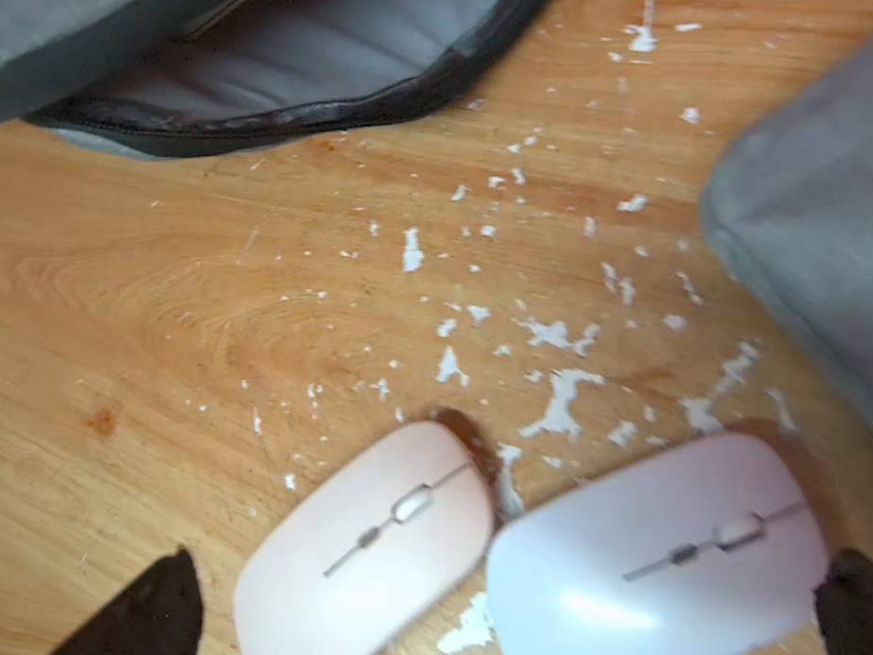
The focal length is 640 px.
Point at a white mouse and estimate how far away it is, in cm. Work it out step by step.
Location: (659, 573)
Opposite edges: (497, 638), (809, 510)
Apparent size = √((809 - 497)² + (638 - 510)²) = 337 px
Actual size ≈ 10.9 cm
Depth = focal length × actual size / apparent size = 640 × 10.9 / 337 = 20.7 cm
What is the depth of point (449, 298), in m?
0.286
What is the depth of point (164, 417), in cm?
31.3
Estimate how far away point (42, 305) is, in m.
0.368
